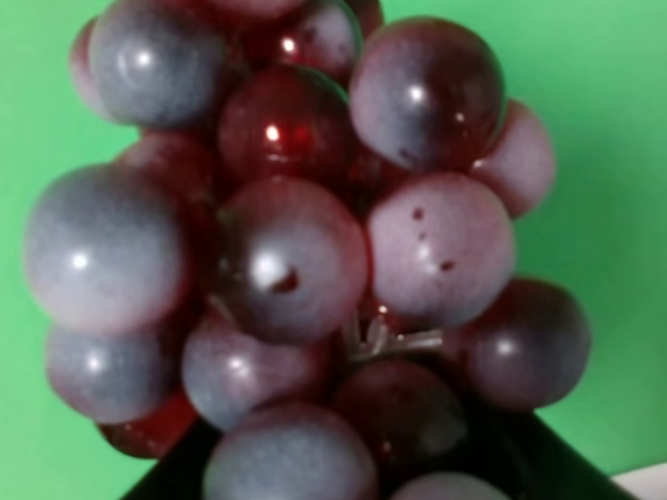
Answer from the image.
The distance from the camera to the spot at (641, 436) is 13 in.
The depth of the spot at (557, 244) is 12 in.
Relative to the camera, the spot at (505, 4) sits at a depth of 11 in.
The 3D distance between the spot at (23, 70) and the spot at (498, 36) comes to 7 in.
